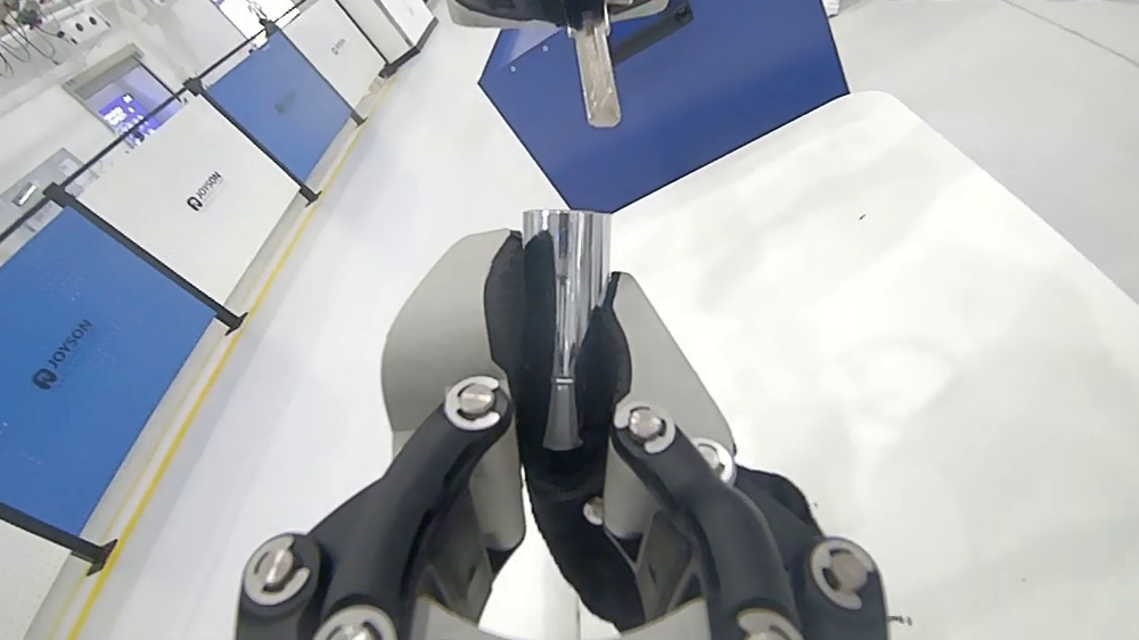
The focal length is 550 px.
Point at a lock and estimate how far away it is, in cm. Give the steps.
Pixel: (573, 314)
Opposite edges: (566, 208), (566, 449)
Apparent size = 449 - 208 = 241 px
Physical size ≈ 5.0 cm
Distance = focal length × physical size / apparent size = 550 × 5.0 / 241 = 11.4 cm
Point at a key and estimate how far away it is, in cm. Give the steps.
Pixel: (596, 72)
Opposite edges: (588, 14), (603, 128)
Apparent size = √((603 - 588)² + (128 - 14)²) = 115 px
Physical size ≈ 2.7 cm
Distance = focal length × physical size / apparent size = 550 × 2.7 / 115 = 12.9 cm
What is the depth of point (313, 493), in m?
1.721
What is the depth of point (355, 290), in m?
2.637
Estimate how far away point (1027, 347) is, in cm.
34.1
